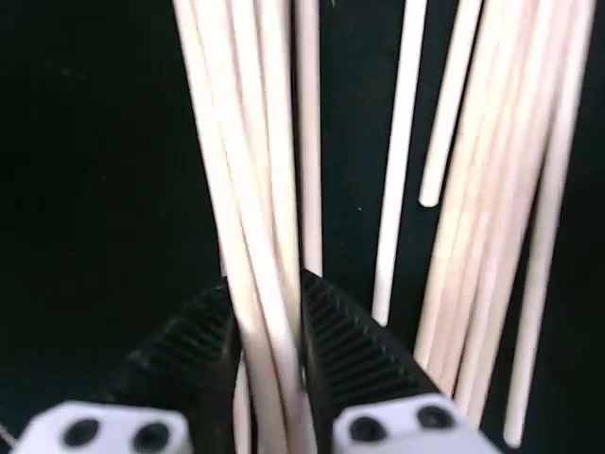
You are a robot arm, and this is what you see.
> How far does point (225, 78) lie from the point of view of this shot?
Looks like 112 mm.
> How far does point (75, 262) lie from the point of view of this shot?
Looks like 149 mm.
> How far does point (307, 227) lie from the point of view of this shot?
Looks like 142 mm.
> How far does point (185, 74) lie from the point of view of this shot?
Looks like 132 mm.
